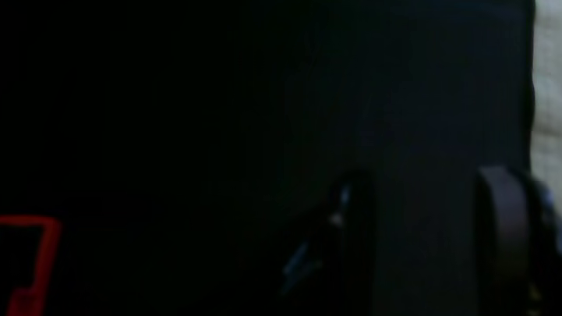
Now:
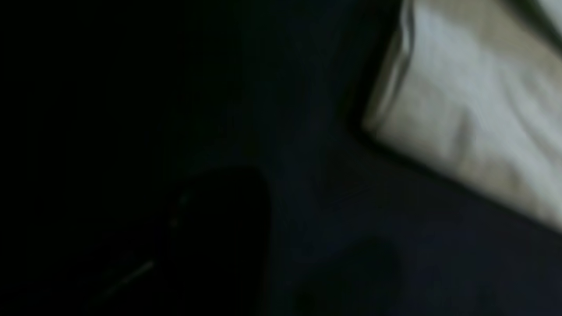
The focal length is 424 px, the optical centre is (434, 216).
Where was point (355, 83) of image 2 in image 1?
[522, 49]
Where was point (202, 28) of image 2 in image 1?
[437, 46]
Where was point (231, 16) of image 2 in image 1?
[449, 35]
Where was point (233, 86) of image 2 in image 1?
[461, 70]
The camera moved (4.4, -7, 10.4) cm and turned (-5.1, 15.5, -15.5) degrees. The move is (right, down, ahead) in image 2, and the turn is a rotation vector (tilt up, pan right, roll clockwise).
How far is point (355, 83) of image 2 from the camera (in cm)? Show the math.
In image 1: (522, 49)
Lens distortion: small
With the camera's turn undone = (522, 49) rotated by (5.1, -15.5, 15.5) degrees = (455, 25)
Parallax in x = 455 - 355 = 100 px
Pixels from centre = 455 - 434 = 21 px
Depth = (focal length * move right - pixels from centre * move ahead) / parallax = (424 * 4.4 - 21 * 10.4) / 100 = (1865.6 - 218.4) / 100 = 1647.2 / 100 = 16.5 cm
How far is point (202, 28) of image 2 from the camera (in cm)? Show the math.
In image 1: (437, 46)
Lens distortion: small
With the camera's turn undone = (437, 46) rotated by (5.1, -15.5, 15.5) degrees = (373, -12)
Parallax in x = 373 - 202 = 171 px
Pixels from centre = 373 - 434 = -61 px
Depth = (focal length * move right - pixels from centre * move ahead) / parallax = (424 * 4.4 - (-61) * 10.4) / 171 = (1865.6 - (-634.4)) / 171 = 2500 / 171 = 14.6 cm
